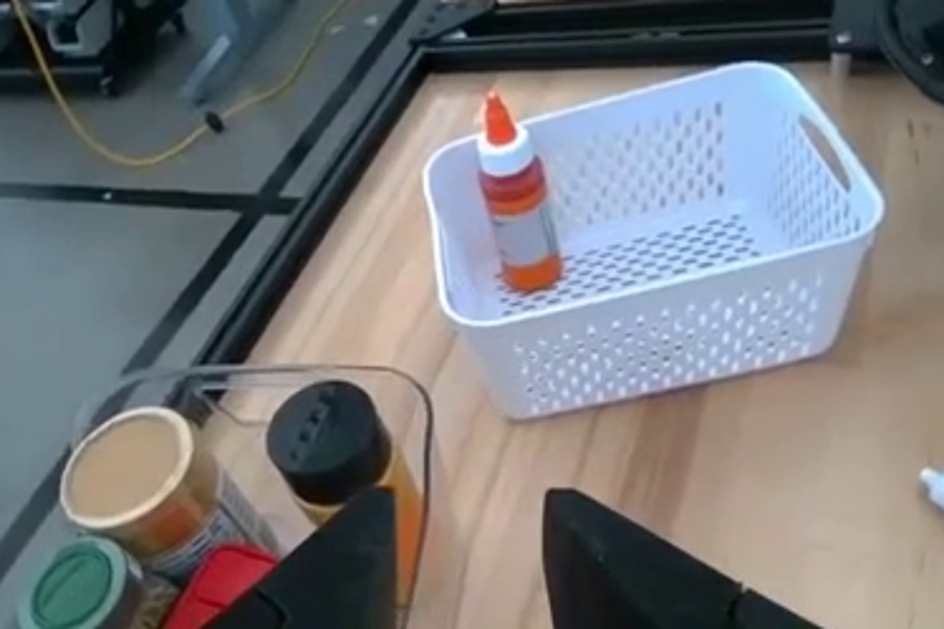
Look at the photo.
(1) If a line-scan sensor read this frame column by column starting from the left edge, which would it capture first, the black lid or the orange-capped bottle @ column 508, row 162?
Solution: the black lid
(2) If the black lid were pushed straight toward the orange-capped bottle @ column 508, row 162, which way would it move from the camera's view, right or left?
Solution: right
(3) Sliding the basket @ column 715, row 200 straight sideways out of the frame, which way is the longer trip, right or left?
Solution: left
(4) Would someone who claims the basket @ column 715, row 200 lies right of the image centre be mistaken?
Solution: no
